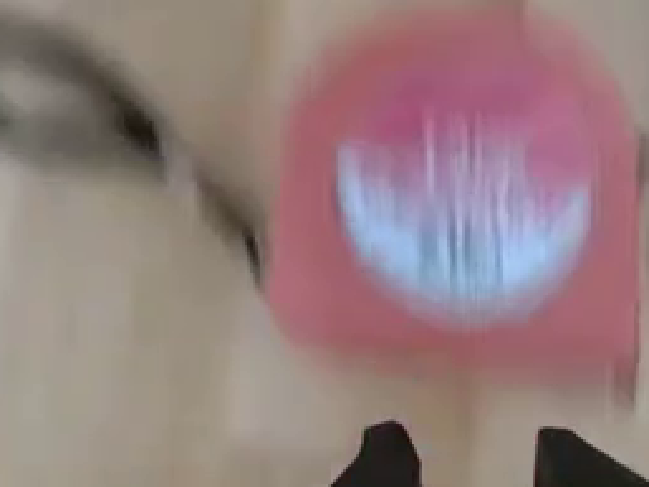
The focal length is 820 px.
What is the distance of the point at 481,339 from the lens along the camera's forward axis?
4.84 inches

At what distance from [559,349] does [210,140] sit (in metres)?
0.07

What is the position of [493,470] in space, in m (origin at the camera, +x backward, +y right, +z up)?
(-0.139, 0.030, -0.040)

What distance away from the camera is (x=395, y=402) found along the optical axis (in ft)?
0.47

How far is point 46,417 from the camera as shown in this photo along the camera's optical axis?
14.8cm

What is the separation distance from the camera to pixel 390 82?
0.12 meters

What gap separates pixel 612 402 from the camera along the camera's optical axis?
13.9 centimetres

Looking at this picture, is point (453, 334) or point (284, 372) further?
point (284, 372)

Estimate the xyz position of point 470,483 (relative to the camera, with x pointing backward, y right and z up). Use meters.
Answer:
(-0.139, 0.026, -0.042)

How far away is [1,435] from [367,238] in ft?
0.25

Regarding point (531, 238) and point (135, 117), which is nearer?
point (531, 238)

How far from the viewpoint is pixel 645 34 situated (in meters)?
0.15

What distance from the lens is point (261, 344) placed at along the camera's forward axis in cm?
14.7

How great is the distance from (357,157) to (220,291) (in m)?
0.04

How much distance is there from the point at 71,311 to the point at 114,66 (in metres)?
0.05

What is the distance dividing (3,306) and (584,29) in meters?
0.12

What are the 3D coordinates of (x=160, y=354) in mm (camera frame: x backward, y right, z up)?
(-148, -29, -20)

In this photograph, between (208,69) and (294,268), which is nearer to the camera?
(294,268)

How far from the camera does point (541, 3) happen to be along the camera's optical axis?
155 millimetres

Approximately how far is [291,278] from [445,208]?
0.03 metres

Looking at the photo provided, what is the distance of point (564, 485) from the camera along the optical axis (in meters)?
0.09
